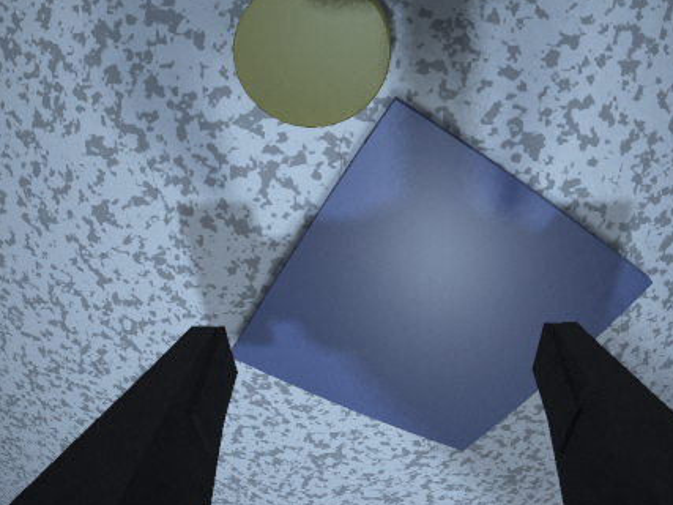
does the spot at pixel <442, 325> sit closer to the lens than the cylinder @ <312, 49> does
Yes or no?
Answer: no
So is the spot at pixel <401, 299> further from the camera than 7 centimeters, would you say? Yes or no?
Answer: yes
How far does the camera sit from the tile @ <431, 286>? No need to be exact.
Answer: approx. 14 centimeters
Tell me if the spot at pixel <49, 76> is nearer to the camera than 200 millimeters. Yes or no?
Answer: yes
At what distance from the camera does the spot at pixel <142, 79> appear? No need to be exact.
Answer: approx. 11 centimeters
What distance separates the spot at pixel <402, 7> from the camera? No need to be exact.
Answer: approx. 10 centimeters
